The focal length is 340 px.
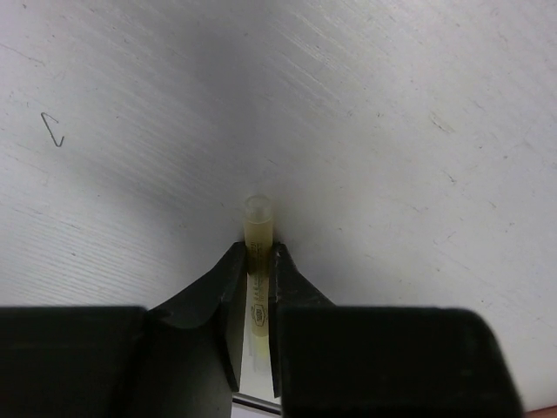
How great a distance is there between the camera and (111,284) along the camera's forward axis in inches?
6.50

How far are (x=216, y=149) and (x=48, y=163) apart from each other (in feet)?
0.204

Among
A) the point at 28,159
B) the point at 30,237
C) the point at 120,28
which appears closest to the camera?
the point at 120,28

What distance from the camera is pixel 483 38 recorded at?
0.099 metres

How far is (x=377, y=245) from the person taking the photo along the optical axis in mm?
150

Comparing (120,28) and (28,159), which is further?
(28,159)

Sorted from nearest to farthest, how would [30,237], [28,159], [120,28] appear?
1. [120,28]
2. [28,159]
3. [30,237]

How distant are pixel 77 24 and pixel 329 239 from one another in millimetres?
115

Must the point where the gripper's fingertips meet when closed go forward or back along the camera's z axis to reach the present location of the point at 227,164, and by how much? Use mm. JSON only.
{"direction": "back", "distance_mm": 25}

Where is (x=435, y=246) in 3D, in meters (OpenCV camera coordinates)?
(0.072, 0.015, 0.150)

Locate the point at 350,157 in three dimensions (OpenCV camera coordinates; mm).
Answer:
(28, -20, 123)

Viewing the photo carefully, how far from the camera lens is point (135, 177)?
128 mm

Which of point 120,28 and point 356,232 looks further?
point 356,232

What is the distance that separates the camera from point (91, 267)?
15.8 centimetres

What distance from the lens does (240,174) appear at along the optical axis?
12.7 centimetres

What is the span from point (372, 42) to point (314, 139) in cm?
3.5

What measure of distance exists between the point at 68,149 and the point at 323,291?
0.125m

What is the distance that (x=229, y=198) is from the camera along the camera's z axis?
0.134 meters

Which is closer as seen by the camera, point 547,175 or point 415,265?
point 547,175

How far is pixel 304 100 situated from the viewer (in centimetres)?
11.0

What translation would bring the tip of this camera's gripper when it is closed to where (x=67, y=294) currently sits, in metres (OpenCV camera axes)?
(-0.097, 0.025, 0.020)

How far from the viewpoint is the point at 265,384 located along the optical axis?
229 millimetres

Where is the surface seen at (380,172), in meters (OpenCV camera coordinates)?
(0.041, -0.015, 0.127)

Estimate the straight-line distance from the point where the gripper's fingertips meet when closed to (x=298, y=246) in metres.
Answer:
0.017

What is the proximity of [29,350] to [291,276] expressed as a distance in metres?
0.076

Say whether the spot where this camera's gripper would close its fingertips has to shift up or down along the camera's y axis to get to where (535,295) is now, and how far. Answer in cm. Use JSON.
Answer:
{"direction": "down", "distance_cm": 2.6}

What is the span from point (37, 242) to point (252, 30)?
0.418ft
